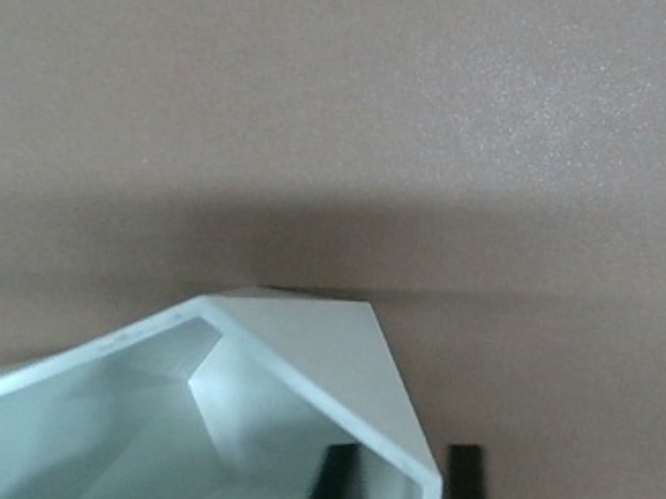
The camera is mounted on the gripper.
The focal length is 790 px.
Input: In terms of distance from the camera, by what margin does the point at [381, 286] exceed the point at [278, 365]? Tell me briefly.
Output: About 0.054 m.
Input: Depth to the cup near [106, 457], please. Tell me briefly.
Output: Looks like 0.184 m.
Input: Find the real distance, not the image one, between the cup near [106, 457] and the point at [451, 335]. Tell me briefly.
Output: About 0.082 m.
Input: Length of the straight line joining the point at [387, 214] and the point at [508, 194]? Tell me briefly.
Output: Just about 0.030 m.
